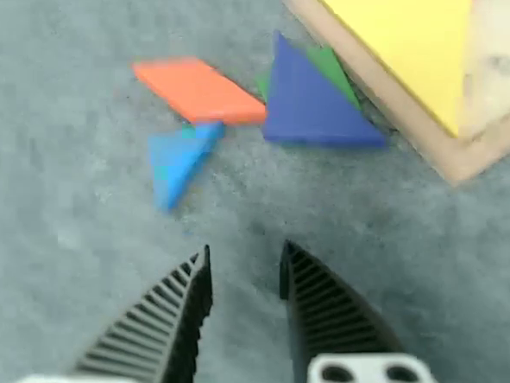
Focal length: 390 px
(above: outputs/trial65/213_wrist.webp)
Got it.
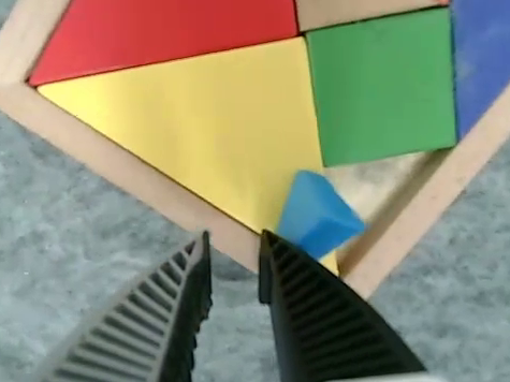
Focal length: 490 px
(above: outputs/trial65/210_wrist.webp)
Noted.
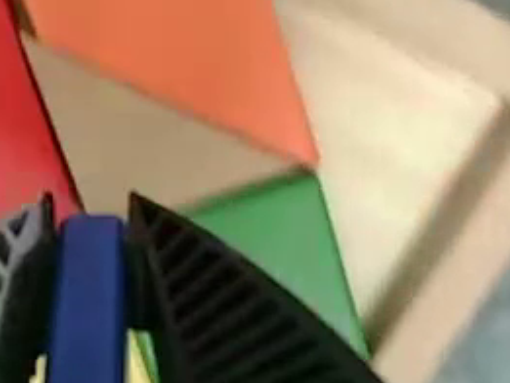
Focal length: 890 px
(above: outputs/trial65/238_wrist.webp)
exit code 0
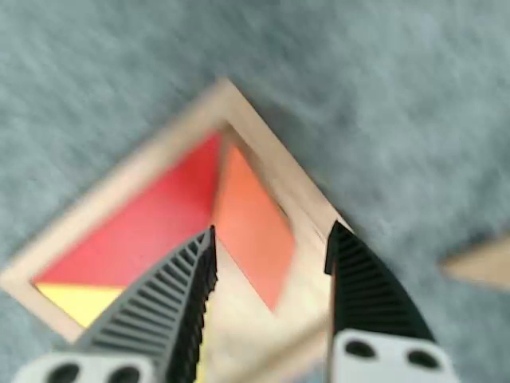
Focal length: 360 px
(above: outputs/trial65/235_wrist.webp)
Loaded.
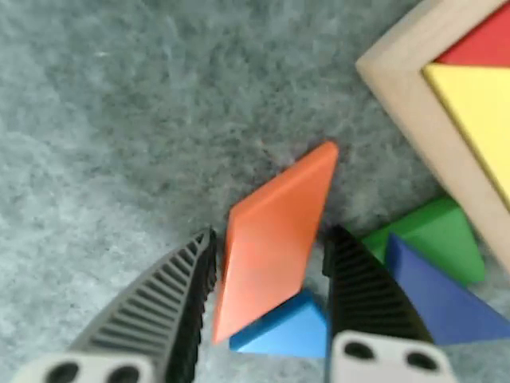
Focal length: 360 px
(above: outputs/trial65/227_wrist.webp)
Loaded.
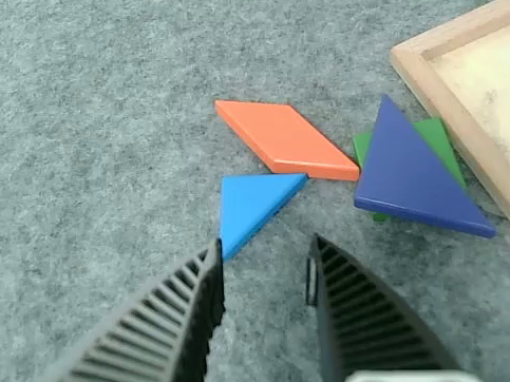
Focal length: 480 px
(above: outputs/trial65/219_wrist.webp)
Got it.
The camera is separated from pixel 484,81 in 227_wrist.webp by 8.5 centimetres.
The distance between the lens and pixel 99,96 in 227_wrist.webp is 9.2 centimetres.
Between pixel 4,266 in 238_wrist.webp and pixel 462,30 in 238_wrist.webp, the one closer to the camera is pixel 4,266 in 238_wrist.webp.
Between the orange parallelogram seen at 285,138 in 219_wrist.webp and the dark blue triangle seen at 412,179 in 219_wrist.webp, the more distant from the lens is the orange parallelogram.
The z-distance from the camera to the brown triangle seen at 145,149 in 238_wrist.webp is 13.1 centimetres.
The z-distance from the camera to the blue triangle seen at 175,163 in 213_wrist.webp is 16.6 centimetres.
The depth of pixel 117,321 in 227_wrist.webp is 8.3 centimetres.
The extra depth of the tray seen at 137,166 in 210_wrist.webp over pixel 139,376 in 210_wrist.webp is 4.5 centimetres.
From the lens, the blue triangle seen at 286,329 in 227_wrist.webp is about 12.4 centimetres away.
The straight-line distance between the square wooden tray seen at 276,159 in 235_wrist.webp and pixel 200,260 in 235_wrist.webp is 4.3 centimetres.
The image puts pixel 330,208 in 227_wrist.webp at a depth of 11.1 centimetres.
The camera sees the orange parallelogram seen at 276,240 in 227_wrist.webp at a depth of 10.6 centimetres.
